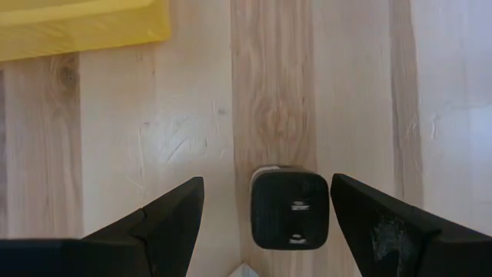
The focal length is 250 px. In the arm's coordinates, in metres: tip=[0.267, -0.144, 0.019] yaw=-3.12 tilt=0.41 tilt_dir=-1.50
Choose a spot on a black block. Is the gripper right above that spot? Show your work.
Black block: at (290, 208)
Where the gripper would land: (270, 184)
Gap right in the image ≈ 0.008 m
Gap up in the image ≈ -0.010 m
Image right, in the arm's axes = (cos(yaw), sin(yaw)) = (cos(-3.12), sin(-3.12)) = (-1.000, -0.022)
Image up, in the arm's axes = (-sin(yaw), cos(yaw)) = (0.022, -1.000)
Move = gap right · image right + gap up · image up = 0.008 · (-1.000, -0.022) + (-0.010) · (0.022, -1.000) = (-0.008, 0.010) m
Target = tip + move = (0.267, -0.144) + (-0.008, 0.010) = (0.259, -0.134) m
Distance to move = √((-0.008)² + 0.010²) = 0.013 m
Lined up (within 0.02 m)? 0.013 < 0.02, so yes
